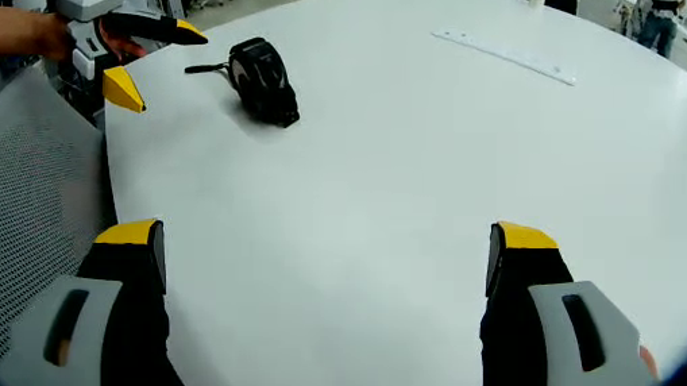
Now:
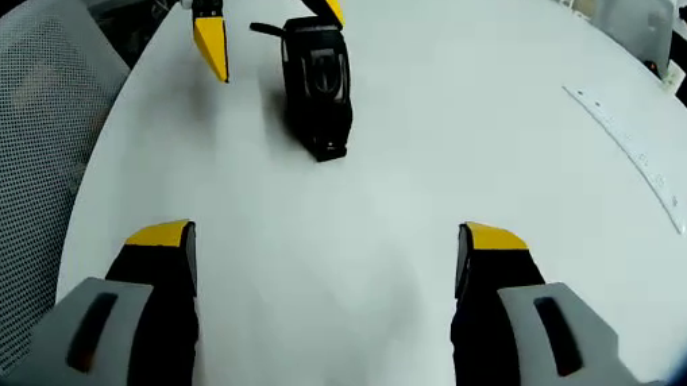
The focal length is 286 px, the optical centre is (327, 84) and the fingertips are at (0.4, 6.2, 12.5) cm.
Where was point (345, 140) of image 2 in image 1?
[296, 107]
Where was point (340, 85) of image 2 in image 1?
[282, 74]
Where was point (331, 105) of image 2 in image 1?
[278, 91]
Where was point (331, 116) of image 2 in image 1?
[281, 97]
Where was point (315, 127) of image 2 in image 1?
[275, 105]
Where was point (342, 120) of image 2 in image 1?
[289, 97]
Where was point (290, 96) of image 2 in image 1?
[250, 95]
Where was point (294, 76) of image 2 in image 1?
[252, 79]
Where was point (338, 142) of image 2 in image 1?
[292, 110]
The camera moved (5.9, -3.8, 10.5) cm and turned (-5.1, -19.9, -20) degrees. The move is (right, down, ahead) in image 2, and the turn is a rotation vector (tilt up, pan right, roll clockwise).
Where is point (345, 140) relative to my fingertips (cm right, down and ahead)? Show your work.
Same point in image 1: (296, 107)
Lens distortion: small
Without the rotation = (296, 107) rotated by (5.1, 19.9, 20) degrees = (393, 87)
Disparity in y = 87 - 140 = -53 px
Pixels from centre = 87 - 84 = 3 px
Depth = (focal length × move down - pixels from centre × move ahead) / disparity = (286 × (-3.8) - 3 × 10.5) / (-53) = (-1086.8 - 31.5) / (-53) = -1118.3 / (-53) = 21.1 cm
Right of the camera = (x - centre x) × depth / focal length = (345 - 327) × 21.1 / 286 = 1.3 cm
Down from the camera = (y - centre y) × depth / focal length = (140 - 84) × 21.1 / 286 = 4.1 cm
Offset = (right, down, depth) - fingertips = (1.3, 4.1, 21.1) - (0.4, 6.2, 12.5) = (0.9, -2.1, 8.6) cm
Between the fingers? no
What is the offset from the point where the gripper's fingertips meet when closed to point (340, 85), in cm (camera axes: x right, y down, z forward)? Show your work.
Same point in image 1: (282, 74)
Lens distortion: small
Without the rotation = (282, 74) rotated by (5.1, 19.9, 20) degrees = (391, 51)
Disparity in x = 391 - 340 = 51 px
Pixels from centre = 391 - 327 = 64 px
Depth = (focal length × move right - pixels from centre × move ahead) / disparity = (286 × 5.9 - 64 × 10.5) / 51 = (1687.4 - 672) / 51 = 1015.4 / 51 = 19.9 cm
Right of the camera = (x - centre x) × depth / focal length = (340 - 327) × 19.9 / 286 = 0.9 cm
Down from the camera = (y - centre y) × depth / focal length = (85 - 84) × 19.9 / 286 = 0.1 cm
Offset = (right, down, depth) - fingertips = (0.9, 0.1, 19.9) - (0.4, 6.2, 12.5) = (0.5, -6.1, 7.4) cm
Between the fingers? no
